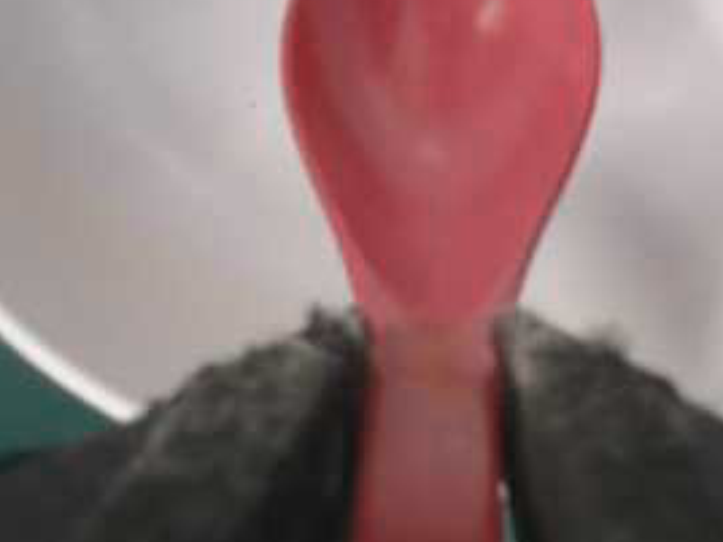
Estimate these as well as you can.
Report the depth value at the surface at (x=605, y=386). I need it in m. 0.122 m
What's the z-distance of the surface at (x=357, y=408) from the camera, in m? 0.137 m
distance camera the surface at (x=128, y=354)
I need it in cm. 22.0 cm
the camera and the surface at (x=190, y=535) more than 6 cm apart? yes
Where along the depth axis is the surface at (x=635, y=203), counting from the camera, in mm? 241 mm
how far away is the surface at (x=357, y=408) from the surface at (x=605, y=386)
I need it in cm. 2.3 cm
